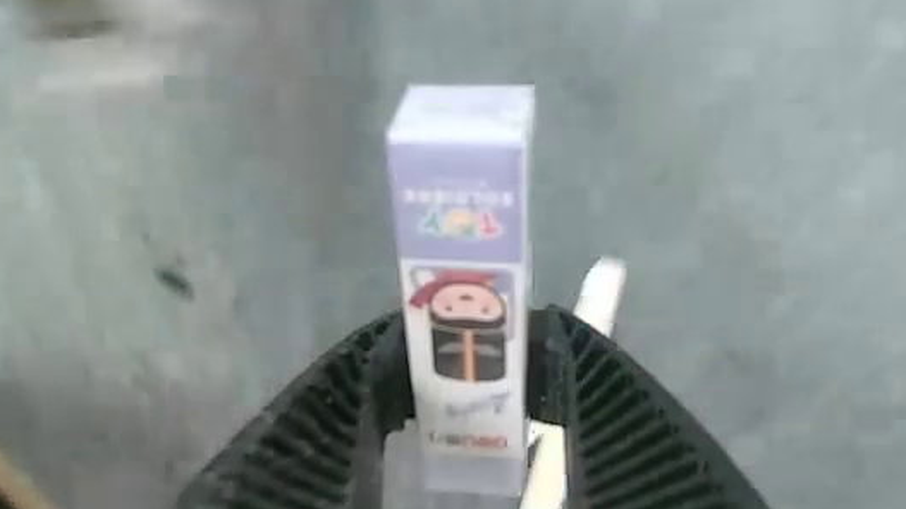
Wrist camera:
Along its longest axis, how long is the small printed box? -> 6.9 centimeters.
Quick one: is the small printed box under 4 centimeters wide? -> Yes.
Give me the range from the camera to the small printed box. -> 10.7 centimeters.
